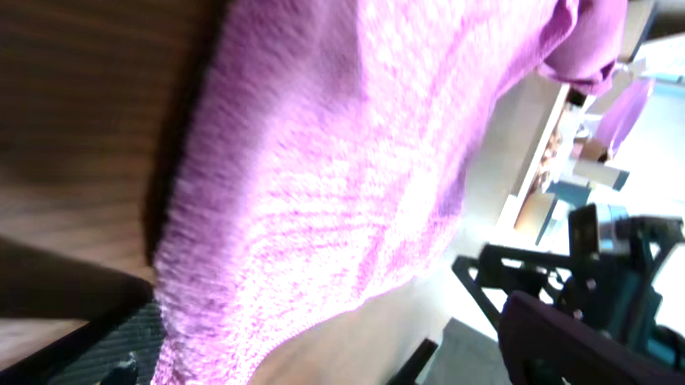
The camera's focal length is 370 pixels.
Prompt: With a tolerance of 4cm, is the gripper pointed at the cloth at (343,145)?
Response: Yes.

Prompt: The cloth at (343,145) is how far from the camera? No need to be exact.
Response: Approximately 14cm.

